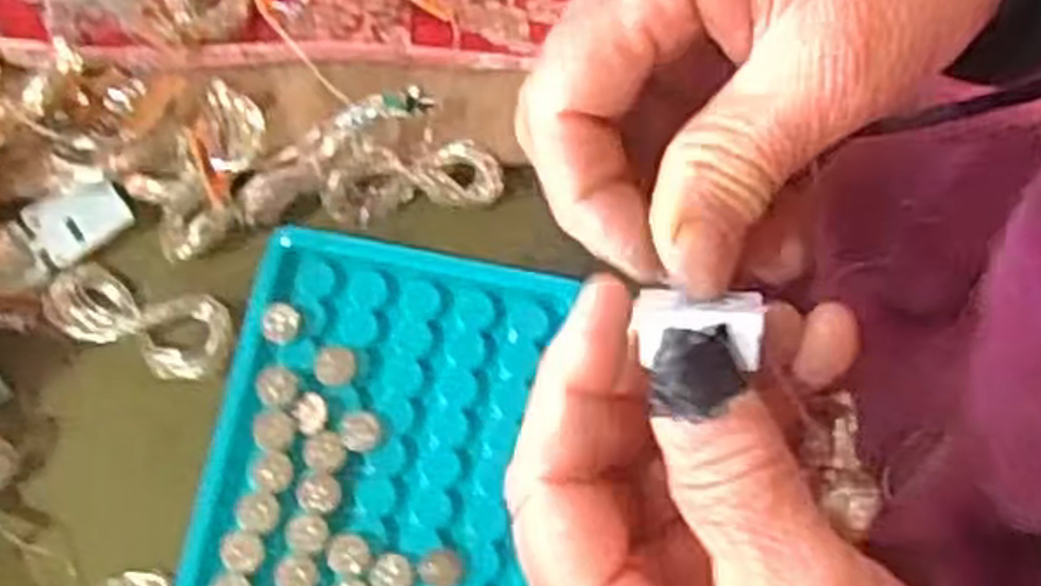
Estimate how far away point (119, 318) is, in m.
0.32
